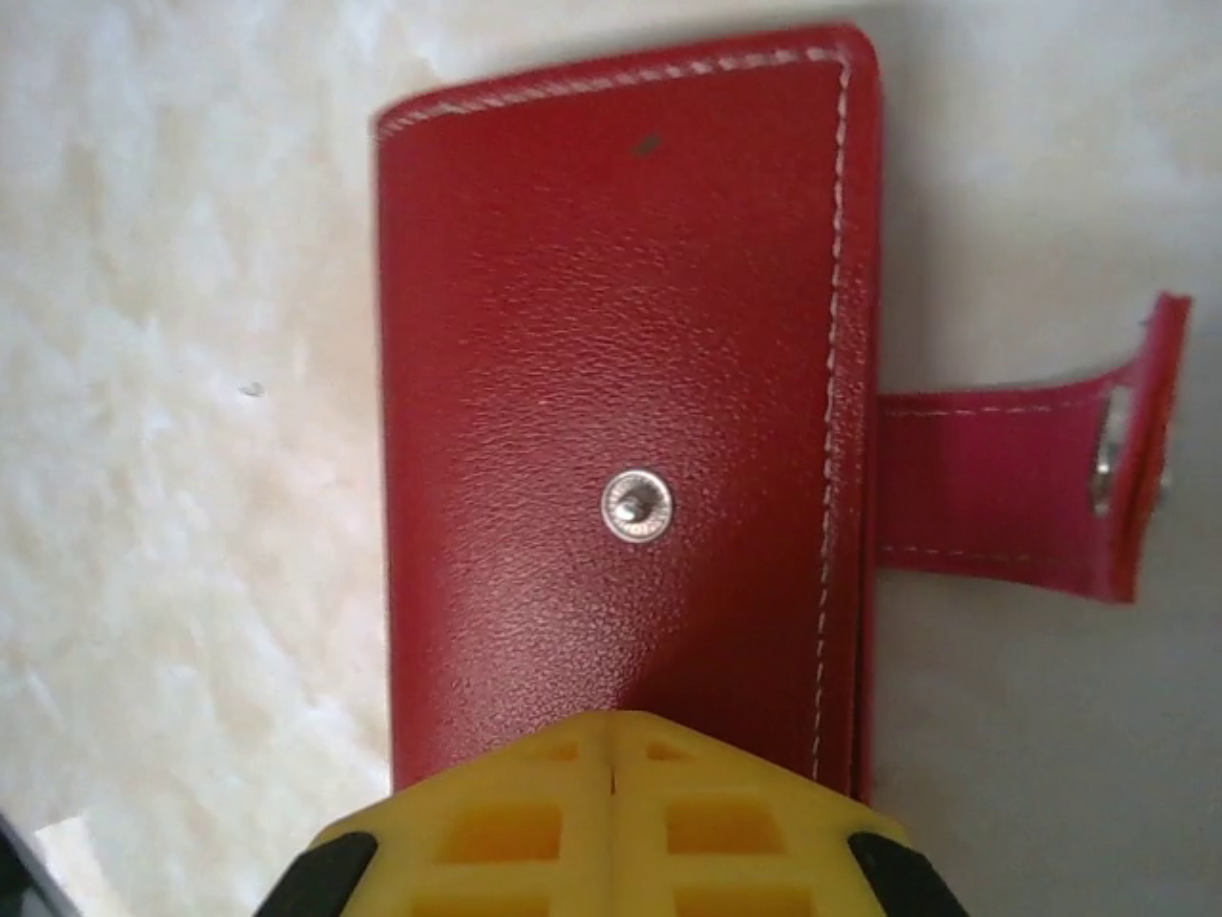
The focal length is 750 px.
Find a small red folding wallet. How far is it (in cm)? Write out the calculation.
Pixel: (611, 325)
Opposite edges: (385, 423), (1172, 401)
Size in the image = √((1172 - 385)² + (423 - 401)²) = 787 px
True size ≈ 9.5 cm
Distance = focal length · true size / size in the image = 750 · 9.5 / 787 = 9.1 cm
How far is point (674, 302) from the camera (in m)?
0.089
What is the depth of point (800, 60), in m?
0.081
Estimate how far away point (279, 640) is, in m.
0.163
